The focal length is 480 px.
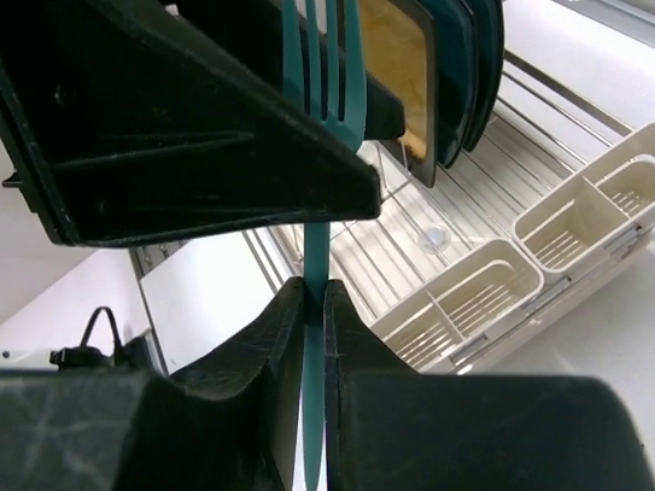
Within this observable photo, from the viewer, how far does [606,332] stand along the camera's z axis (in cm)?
42.4

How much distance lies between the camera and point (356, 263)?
53.9 centimetres

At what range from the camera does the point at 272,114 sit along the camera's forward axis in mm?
109

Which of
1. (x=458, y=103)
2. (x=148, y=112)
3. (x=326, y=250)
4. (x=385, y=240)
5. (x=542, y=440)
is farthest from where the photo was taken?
(x=385, y=240)

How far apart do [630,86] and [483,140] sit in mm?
175

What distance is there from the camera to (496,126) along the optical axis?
21.59 inches

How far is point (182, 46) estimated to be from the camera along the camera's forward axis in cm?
10.2

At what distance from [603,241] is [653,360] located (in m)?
0.184

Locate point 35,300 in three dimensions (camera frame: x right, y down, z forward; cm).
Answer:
(-46.5, 8.8, 75.6)

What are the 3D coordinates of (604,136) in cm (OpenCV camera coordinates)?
(29.5, -11.5, 49.2)

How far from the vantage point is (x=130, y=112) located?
0.114m

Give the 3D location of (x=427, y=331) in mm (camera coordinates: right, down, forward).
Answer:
(68, 58, 325)

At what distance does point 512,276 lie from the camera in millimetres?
325

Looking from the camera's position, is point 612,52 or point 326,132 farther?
point 612,52

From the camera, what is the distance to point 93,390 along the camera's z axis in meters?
0.033

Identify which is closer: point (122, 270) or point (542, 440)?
point (542, 440)

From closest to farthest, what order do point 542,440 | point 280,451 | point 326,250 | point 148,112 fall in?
point 542,440
point 280,451
point 148,112
point 326,250

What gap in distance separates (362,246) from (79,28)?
1.495 ft

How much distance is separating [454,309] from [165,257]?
1.601ft

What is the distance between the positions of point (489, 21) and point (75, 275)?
2.244ft

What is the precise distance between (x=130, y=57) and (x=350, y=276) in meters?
0.441

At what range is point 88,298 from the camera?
2.326 feet

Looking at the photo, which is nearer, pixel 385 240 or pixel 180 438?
pixel 180 438
